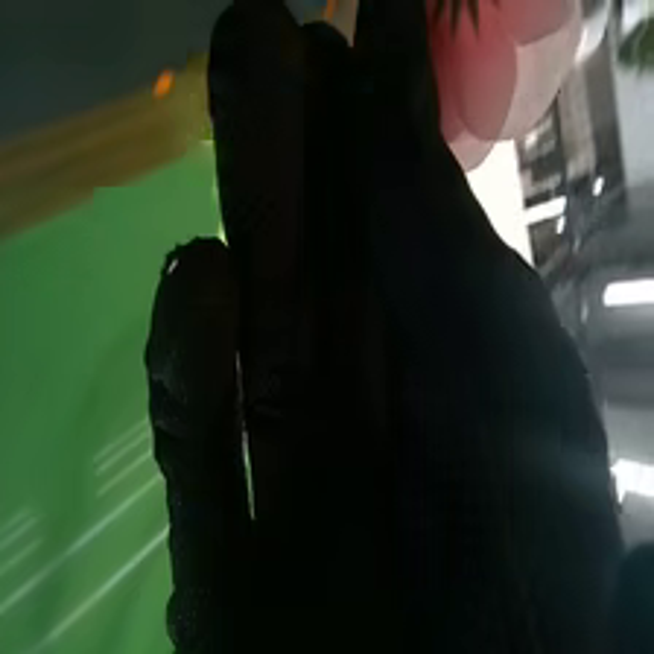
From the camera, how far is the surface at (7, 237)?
31.3cm or so.
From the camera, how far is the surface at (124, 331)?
37.9cm or so.
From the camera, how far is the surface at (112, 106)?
24.6cm or so.
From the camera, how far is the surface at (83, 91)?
22.3cm or so.
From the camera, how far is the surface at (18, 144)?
22.8cm or so.
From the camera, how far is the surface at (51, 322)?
33.9cm or so.
